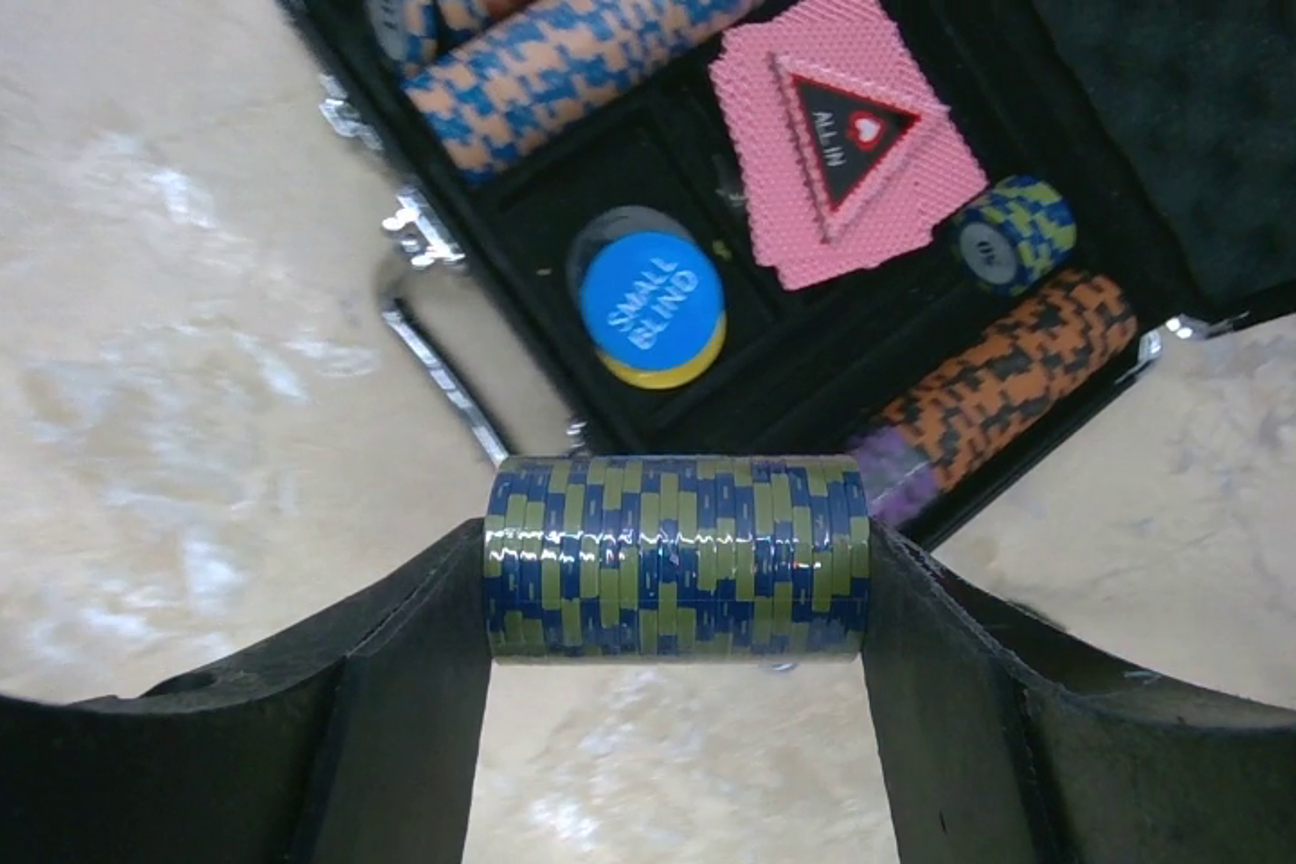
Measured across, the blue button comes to 2.0 inches.
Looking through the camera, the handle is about 11.0 inches away.
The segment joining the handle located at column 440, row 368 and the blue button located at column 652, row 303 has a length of 3.1 inches.
